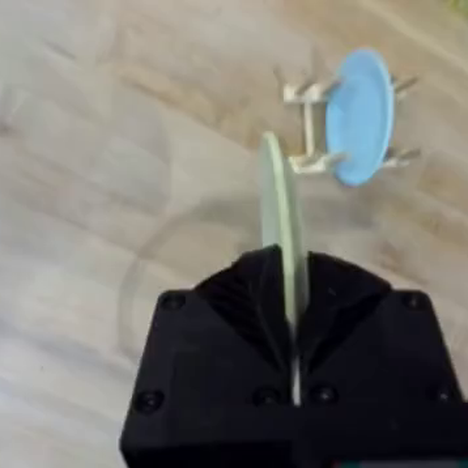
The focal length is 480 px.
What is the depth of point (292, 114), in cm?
47.5
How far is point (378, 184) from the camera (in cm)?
50.0
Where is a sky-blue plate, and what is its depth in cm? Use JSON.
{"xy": [360, 102], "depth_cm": 41.9}
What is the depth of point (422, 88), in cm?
50.7
